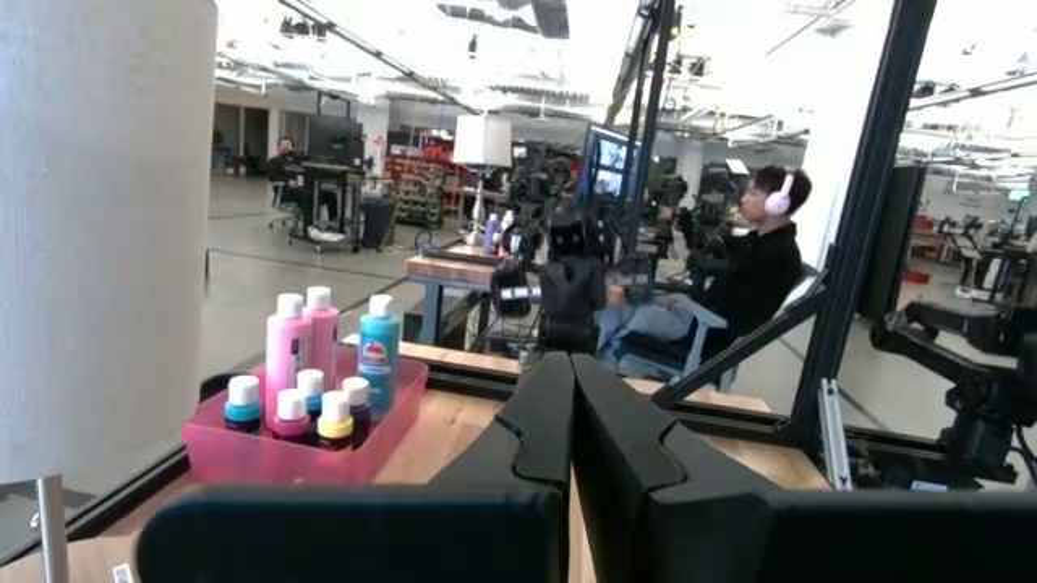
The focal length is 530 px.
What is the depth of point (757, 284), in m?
1.925
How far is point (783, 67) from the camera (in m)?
4.552
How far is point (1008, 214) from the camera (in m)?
4.196
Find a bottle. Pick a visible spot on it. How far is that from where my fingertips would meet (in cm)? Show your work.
Where the fingertips would meet: at (570, 387), depth ≈ 11.0 cm
Bottle: at (289, 326), depth ≈ 60.5 cm
Forward = object depth − fingertip depth = 60.5 − 11.0 = 49.5 cm
Right of the fingertips ≈ -27.9 cm
Down from the fingertips ≈ 1.6 cm
Distance = √(forward² + right² + down²) = √(49.5² + (-27.9)² + 1.6²) = 56.8 cm
